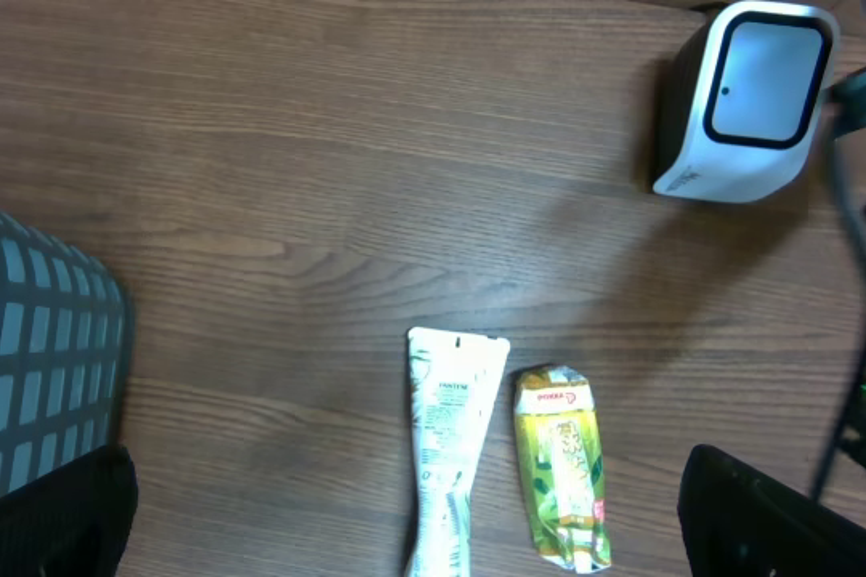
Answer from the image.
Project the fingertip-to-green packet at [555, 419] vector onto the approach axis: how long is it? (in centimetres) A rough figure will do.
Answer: 22 cm
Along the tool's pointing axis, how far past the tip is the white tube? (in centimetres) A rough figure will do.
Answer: 26 cm
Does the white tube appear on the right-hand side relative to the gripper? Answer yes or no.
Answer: yes
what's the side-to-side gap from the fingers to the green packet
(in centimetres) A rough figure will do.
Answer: right 11 cm
